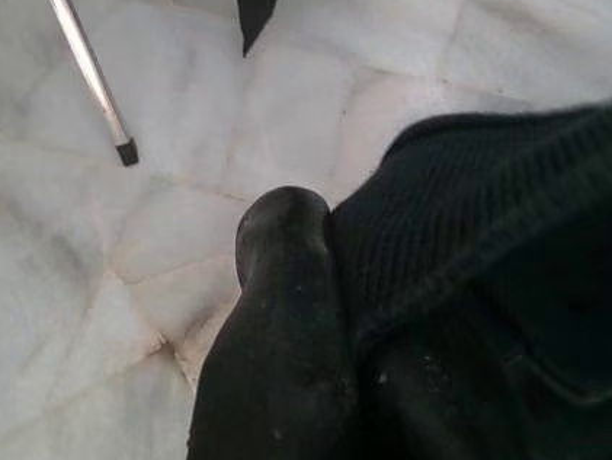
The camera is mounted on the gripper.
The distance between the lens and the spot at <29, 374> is 29 inches.
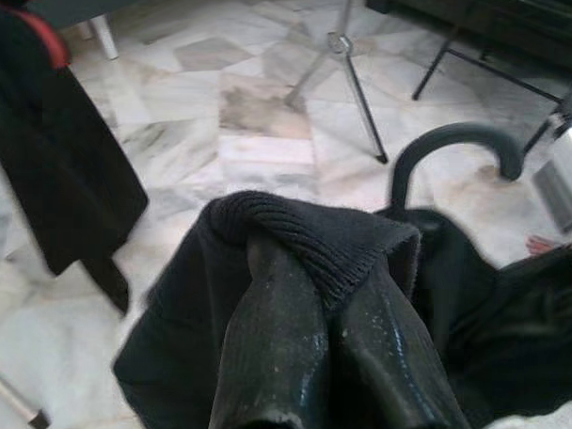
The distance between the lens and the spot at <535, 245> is 38 inches.
